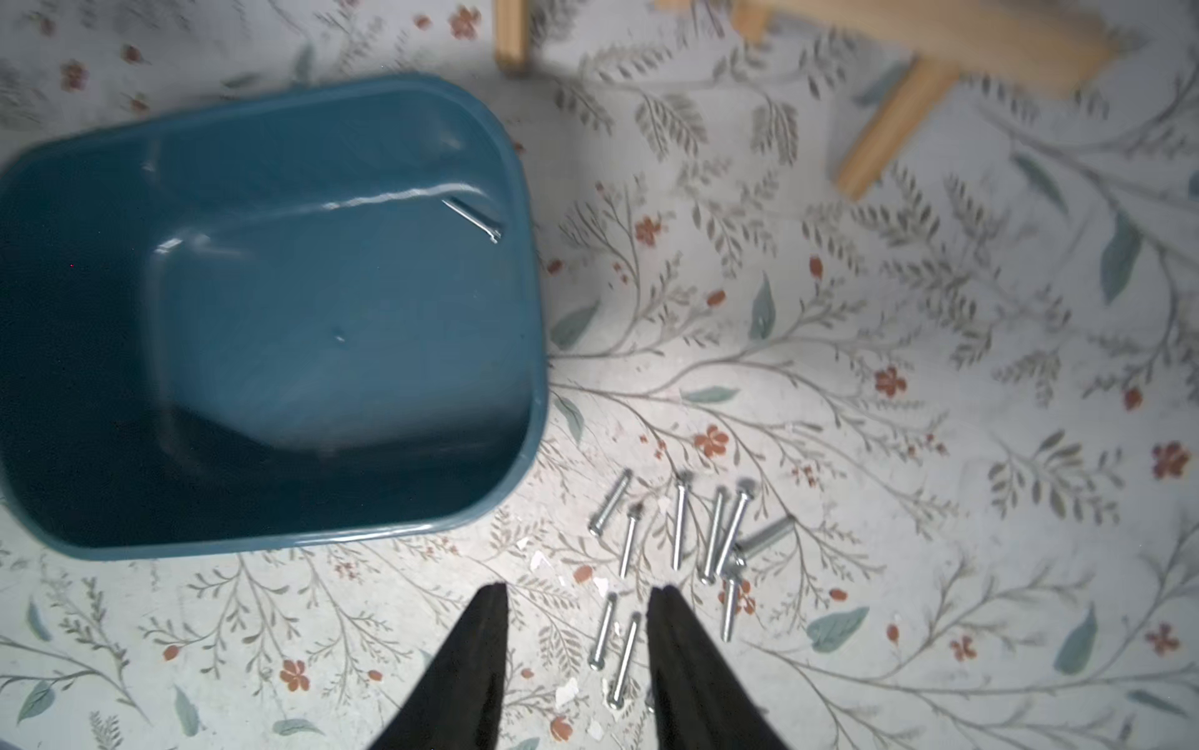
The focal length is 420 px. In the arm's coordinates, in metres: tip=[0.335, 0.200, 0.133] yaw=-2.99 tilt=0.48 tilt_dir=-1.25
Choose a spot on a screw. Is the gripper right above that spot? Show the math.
Screw: pixel (597, 522)
Where the gripper would land: (608, 473)
Offset right in the image: about -0.006 m
Offset up in the image: about -0.023 m
Image right, in the arm's axes = (cos(yaw), sin(yaw)) = (cos(-2.99), sin(-2.99)) = (-0.989, -0.151)
Image up, in the arm's axes = (-sin(yaw), cos(yaw)) = (0.151, -0.989)
Move = offset right * image right + offset up * image up = -0.006 * (-0.989, -0.151) + (-0.023) * (0.151, -0.989) = (0.002, 0.024) m
New position = tip + move = (0.335, 0.200) + (0.002, 0.024) = (0.337, 0.224) m
Distance to move = sqrt(0.002^2 + 0.024^2) = 0.024 m
Lined up (within 0.02 m)? 0.024 >= 0.02, so no
